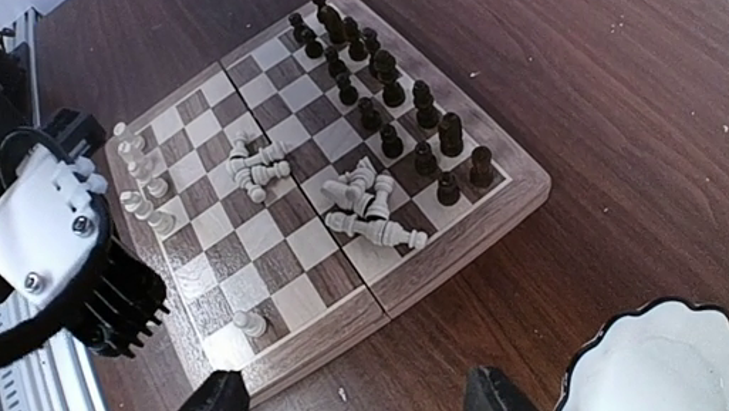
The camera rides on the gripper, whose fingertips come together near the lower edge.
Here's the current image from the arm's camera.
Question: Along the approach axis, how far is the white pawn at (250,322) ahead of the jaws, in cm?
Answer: About 15.6 cm

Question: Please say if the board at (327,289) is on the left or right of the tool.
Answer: Left

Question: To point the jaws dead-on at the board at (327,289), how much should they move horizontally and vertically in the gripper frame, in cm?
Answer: 1.6 cm to the left / 12.8 cm down

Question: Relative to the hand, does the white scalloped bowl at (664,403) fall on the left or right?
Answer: Right

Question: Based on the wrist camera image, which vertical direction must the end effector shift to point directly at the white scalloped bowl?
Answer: Down

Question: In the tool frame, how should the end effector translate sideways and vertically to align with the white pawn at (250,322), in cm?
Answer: 6.5 cm to the left / 13.9 cm down

